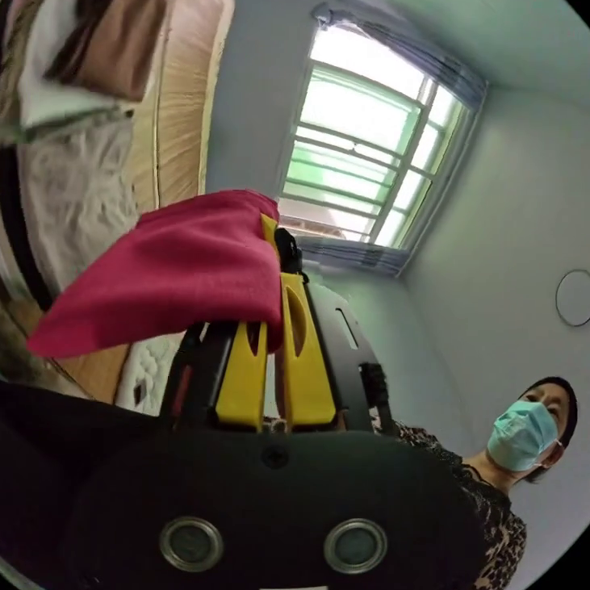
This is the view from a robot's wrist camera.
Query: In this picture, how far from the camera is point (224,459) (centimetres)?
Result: Roughly 4.6cm.
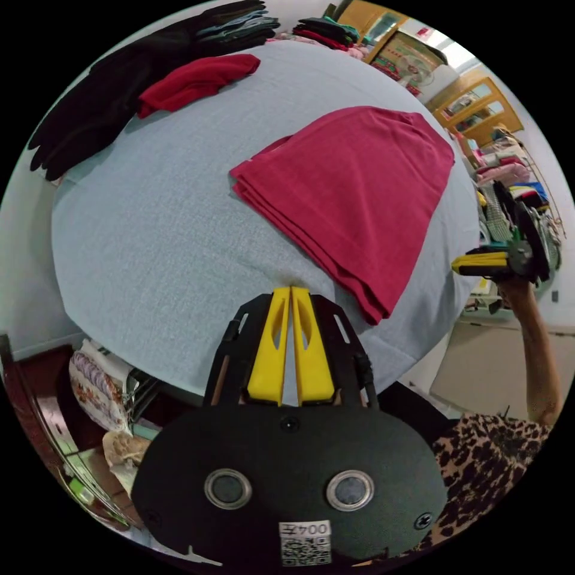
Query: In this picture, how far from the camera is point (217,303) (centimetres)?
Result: Roughly 17.8cm.
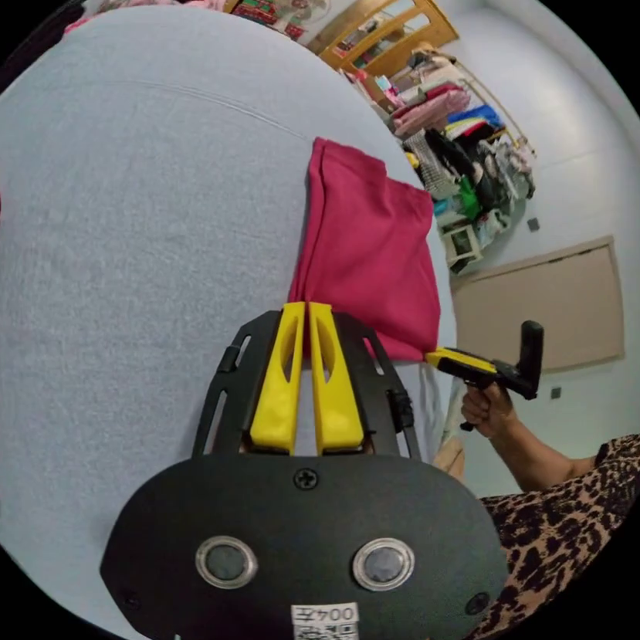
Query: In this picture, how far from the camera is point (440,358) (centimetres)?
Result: Roughly 28.7cm.
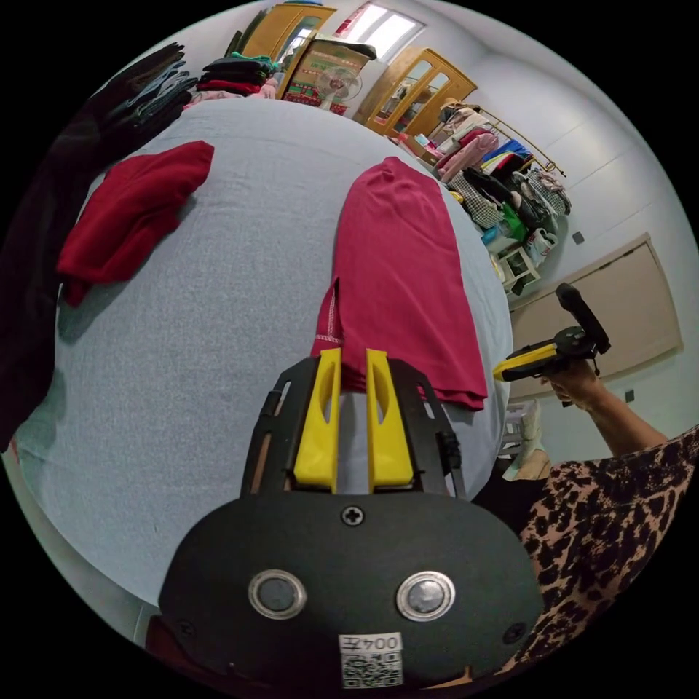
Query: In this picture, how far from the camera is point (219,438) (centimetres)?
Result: Roughly 13.7cm.
